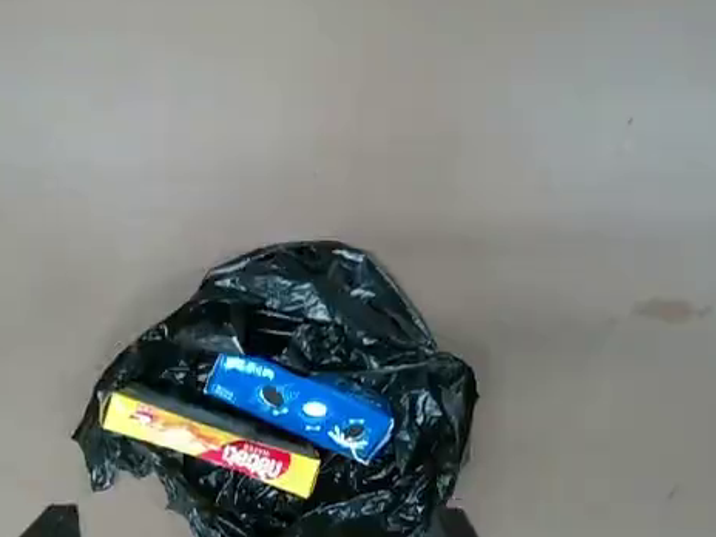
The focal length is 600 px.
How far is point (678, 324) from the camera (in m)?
0.602
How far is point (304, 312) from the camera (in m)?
0.513
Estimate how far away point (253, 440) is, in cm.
54.5
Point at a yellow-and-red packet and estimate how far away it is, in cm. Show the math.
Position in the image: (283, 465)
Edges: (105, 402), (316, 474)
Span in pixels = √((316 − 105)² + (474 − 402)²) = 223 px
True span ≈ 20.3 cm
Depth = focal length × true span / span in pixels = 600 × 20.3 / 223 = 54.6 cm
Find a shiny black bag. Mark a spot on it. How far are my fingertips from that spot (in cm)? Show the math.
Where the fingertips would meet: pixel (259, 517), depth ≈ 15.6 cm
Shiny black bag: pixel (314, 307), depth ≈ 51.2 cm
Ahead = object depth − fingertip depth = 51.2 − 15.6 = 35.6 cm
Right of the fingertips ≈ 2.8 cm
Down from the fingertips ≈ -6.4 cm
Total distance = √(ahead² + right² + down²) = √(35.6² + 2.8² + (-6.4)²) = 36.3 cm
